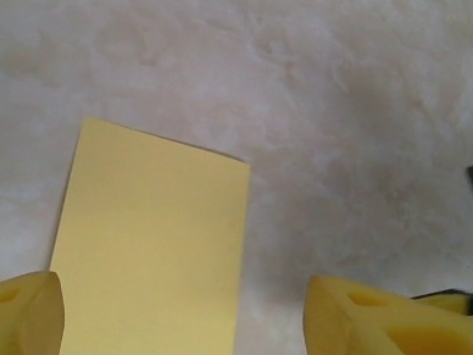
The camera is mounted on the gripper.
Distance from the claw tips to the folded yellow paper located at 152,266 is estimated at 0.145m.
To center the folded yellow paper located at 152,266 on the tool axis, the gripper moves 0.015m left and 0.093m down.
